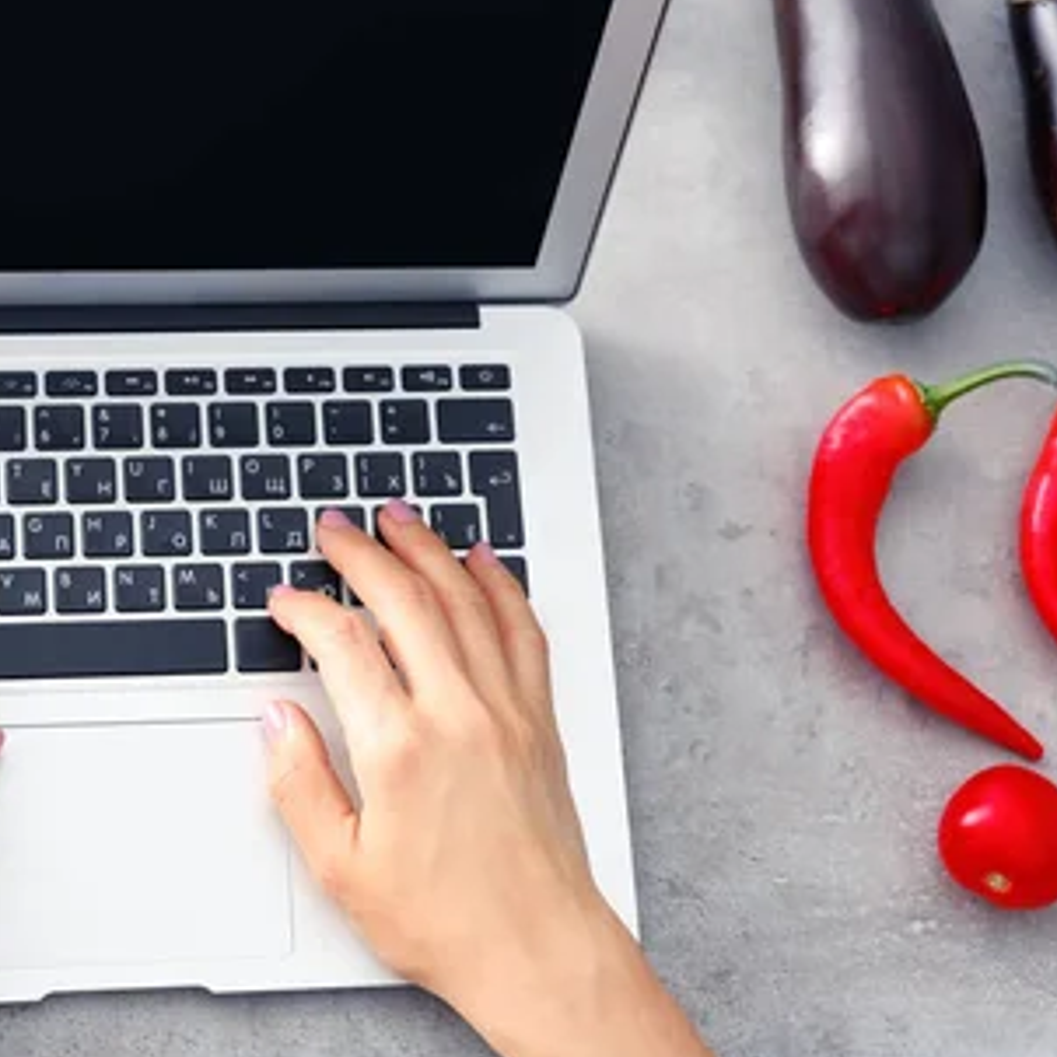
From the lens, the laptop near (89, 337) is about 4.0 ft away.
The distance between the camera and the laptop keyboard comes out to 4.0 ft.
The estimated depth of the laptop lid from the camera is 3.7 ft.
